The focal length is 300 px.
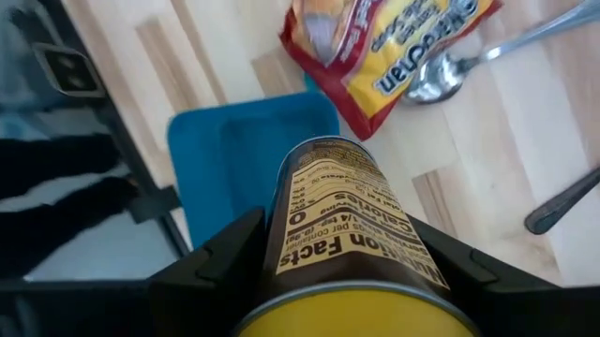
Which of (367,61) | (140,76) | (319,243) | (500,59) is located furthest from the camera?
(140,76)

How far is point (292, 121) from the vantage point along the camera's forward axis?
0.272 meters

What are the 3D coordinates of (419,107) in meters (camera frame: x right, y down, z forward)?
(0.100, -0.053, 0.254)

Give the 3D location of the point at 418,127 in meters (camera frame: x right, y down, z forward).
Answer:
(0.100, -0.036, 0.257)

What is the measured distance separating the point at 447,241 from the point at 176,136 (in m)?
0.206

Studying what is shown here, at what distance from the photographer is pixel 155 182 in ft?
1.003

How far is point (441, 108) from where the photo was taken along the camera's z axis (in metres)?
0.251

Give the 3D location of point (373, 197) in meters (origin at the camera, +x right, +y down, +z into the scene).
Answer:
(0.021, 0.008, 0.086)

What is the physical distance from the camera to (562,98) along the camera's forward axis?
236 mm

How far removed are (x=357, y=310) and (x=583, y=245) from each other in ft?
1.017

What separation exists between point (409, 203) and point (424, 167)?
0.035 metres

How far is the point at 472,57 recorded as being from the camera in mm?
240

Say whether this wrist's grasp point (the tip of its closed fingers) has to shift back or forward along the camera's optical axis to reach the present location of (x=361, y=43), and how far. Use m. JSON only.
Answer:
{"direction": "forward", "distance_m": 0.098}

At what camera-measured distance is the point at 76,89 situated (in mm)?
259

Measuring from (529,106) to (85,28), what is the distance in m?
0.397

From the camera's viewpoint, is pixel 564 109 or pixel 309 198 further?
pixel 564 109

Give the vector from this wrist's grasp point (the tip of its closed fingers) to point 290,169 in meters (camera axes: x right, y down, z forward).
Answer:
(-0.014, -0.019, 0.001)

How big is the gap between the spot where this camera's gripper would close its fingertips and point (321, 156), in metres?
0.024

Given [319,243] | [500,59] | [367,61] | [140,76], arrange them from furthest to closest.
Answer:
[140,76]
[500,59]
[367,61]
[319,243]

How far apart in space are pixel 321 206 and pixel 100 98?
0.291 meters

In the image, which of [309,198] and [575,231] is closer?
[309,198]

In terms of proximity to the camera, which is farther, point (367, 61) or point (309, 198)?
point (367, 61)

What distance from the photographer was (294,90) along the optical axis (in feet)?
0.875

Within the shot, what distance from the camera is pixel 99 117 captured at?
0.299 m

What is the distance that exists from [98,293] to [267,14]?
0.877 feet

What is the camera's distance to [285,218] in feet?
0.266

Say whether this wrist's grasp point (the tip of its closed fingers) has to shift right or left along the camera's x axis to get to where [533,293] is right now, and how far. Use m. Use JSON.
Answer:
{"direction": "right", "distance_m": 0.025}
